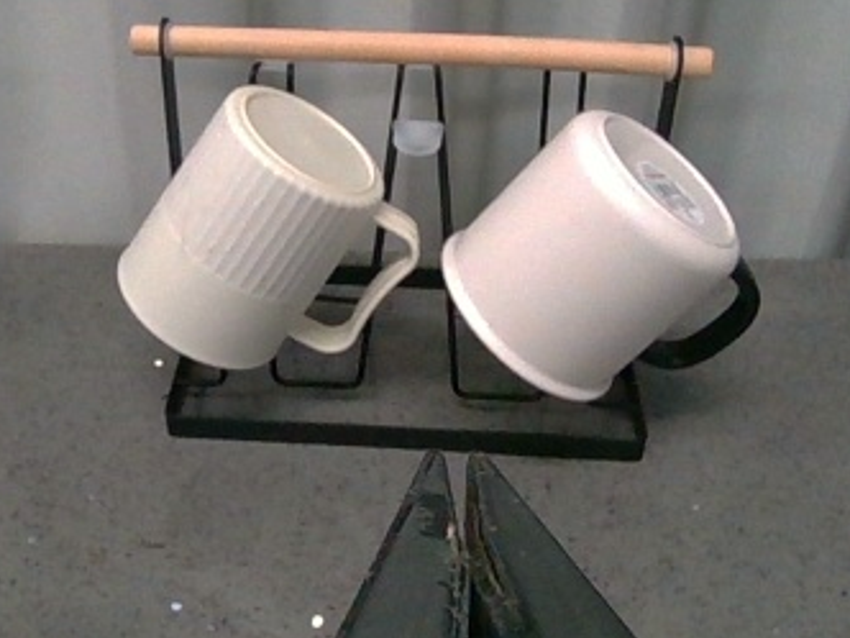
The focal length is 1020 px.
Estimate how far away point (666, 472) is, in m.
0.469
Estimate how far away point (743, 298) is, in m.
0.434
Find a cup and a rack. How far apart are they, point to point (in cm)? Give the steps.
Cup: at (275, 193), depth ≈ 39.0 cm
Rack: at (308, 398), depth ≈ 50.6 cm
Difference across the image ≈ 9.5 cm
Depth difference = 50.6 − 39.0 = 11.6 cm
Total distance = √(difference across the image² + depth difference²) = √(9.5² + 11.6²) = 15.0 cm
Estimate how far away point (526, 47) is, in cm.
44.1
